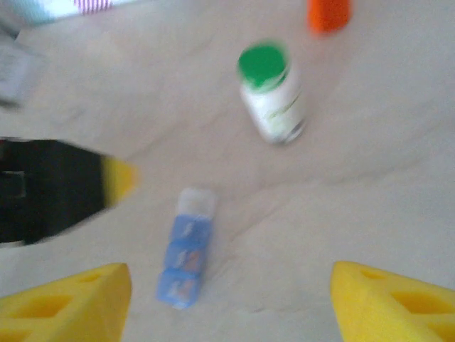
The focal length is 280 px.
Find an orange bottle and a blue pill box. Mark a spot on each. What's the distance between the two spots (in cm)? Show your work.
Orange bottle: pixel (328, 14), depth ≈ 31.4 cm
Blue pill box: pixel (179, 286), depth ≈ 27.6 cm
Difference across the image ≈ 33.4 cm
Depth difference = 31.4 − 27.6 = 3.8 cm
Total distance = √(difference across the image² + depth difference²) = √(33.4² + 3.8²) = 33.6 cm
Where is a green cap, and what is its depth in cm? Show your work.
Position in the image: (263, 62)
Edges: (238, 70), (287, 62)
Size in the image = √((287 − 238)² + (70 − 62)²) = 50 px
Physical size ≈ 4.1 cm
Distance from the camera = focal length × physical size ÷ size in the image = 280 × 4.1 ÷ 50 = 23.0 cm
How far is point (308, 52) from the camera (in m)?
0.34
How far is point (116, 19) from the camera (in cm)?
52.9
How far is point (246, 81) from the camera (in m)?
0.23
